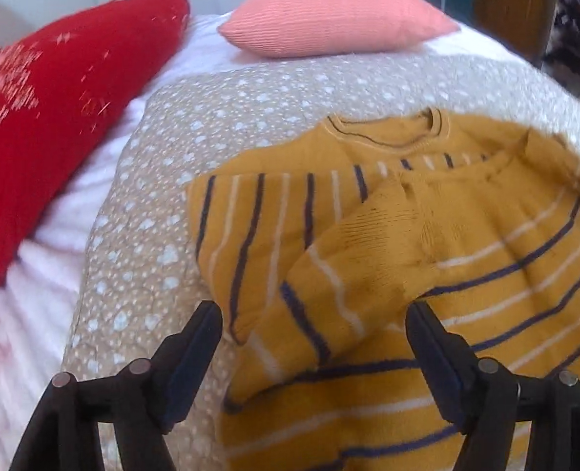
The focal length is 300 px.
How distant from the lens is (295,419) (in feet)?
0.45

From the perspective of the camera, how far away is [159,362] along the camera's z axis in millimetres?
75

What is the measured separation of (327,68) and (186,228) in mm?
329

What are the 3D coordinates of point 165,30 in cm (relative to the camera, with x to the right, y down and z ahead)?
(-30.9, -48.0, 54.7)

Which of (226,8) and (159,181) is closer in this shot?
(159,181)

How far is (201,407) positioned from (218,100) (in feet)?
1.16

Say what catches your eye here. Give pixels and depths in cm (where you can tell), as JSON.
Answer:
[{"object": "beige dotted quilt", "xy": [161, 171], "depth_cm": 28.9}, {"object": "red pillow", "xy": [15, 132]}, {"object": "pink pillow", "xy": [337, 17], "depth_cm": 39.1}]

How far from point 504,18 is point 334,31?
2.71 meters

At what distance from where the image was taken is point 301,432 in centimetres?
13.2

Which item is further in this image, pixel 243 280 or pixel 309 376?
pixel 243 280

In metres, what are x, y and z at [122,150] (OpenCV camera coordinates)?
(-0.213, -0.104, 0.325)

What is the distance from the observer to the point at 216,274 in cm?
18.9

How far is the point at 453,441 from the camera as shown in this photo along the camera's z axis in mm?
112

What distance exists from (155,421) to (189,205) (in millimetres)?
186

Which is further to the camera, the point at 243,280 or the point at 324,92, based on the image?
the point at 324,92

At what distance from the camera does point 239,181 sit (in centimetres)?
23.6

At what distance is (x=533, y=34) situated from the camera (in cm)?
137.1

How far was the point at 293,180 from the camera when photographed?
233 mm
